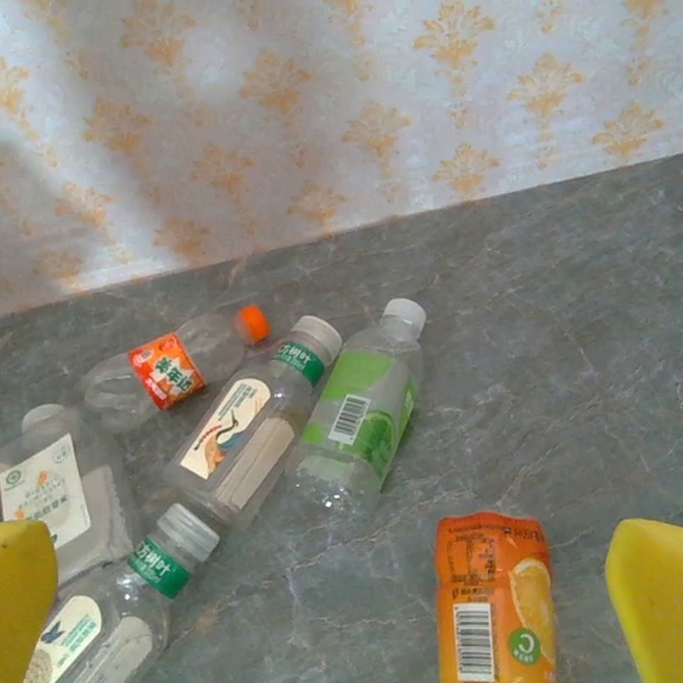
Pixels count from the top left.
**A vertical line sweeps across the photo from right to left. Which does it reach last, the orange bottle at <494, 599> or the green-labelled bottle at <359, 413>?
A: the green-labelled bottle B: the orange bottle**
A

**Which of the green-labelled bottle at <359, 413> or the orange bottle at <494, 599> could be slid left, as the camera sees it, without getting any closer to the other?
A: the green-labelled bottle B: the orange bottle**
A

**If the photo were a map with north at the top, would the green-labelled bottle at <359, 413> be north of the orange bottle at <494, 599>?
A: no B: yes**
B

